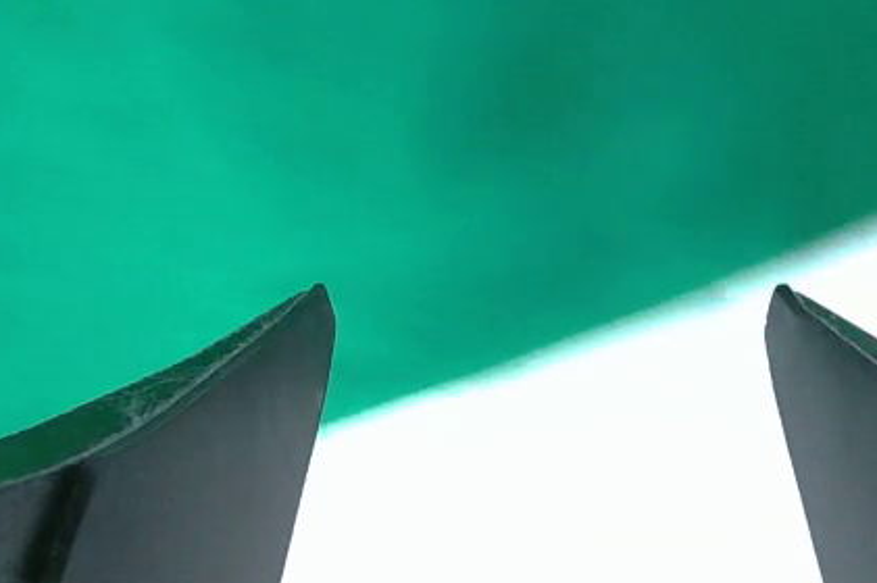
how far the green cloth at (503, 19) from gripper fingers Answer: The gap is 0.054 m.
